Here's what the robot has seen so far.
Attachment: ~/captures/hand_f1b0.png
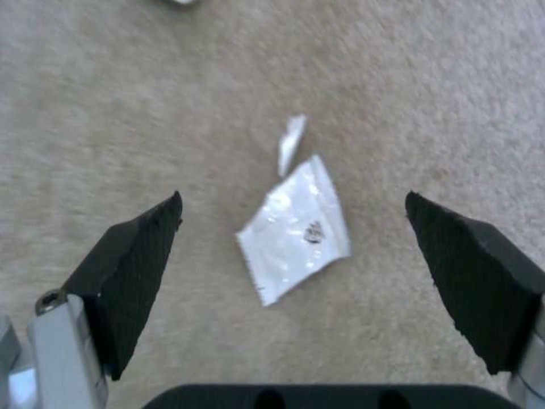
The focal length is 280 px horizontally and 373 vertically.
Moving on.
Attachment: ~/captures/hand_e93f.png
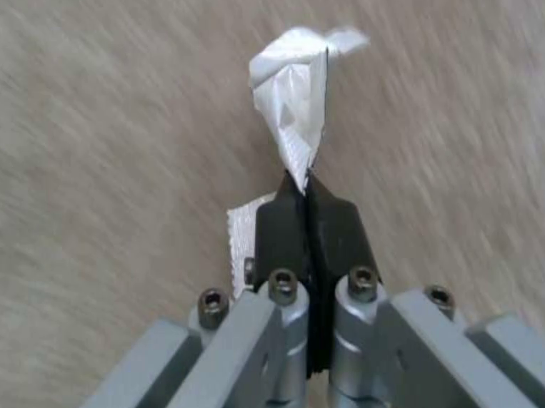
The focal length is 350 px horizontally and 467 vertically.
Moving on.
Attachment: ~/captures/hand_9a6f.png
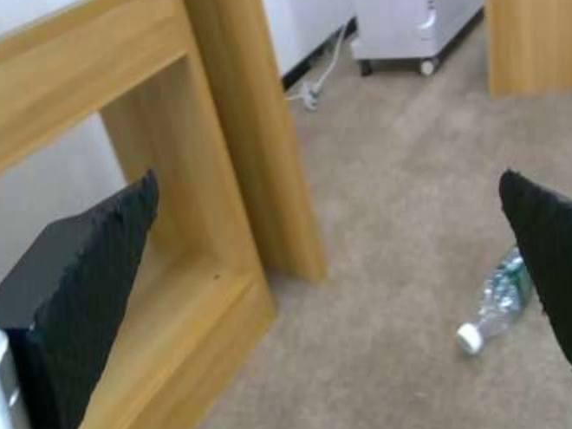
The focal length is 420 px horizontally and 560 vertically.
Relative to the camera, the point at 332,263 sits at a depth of 0.83 m.
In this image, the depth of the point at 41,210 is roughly 1.03 m.
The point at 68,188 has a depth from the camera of 1.06 m.
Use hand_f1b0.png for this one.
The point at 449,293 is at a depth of 0.10 m.
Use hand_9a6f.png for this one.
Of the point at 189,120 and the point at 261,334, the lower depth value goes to the point at 189,120.
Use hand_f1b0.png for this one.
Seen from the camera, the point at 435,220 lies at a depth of 0.10 m.
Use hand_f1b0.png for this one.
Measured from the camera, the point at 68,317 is 0.06 m away.
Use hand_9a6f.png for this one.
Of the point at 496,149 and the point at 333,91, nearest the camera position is the point at 496,149.
